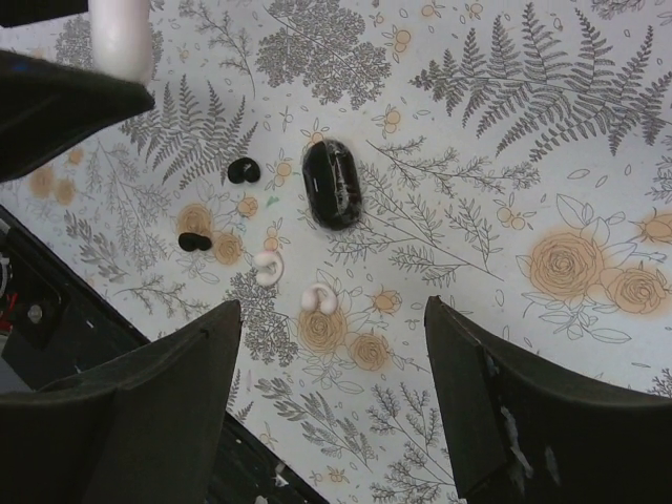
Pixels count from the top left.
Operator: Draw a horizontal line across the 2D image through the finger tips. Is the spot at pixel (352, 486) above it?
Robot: no
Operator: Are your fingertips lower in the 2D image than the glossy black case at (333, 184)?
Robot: yes
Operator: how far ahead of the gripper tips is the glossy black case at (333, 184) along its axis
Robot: 14.3 centimetres
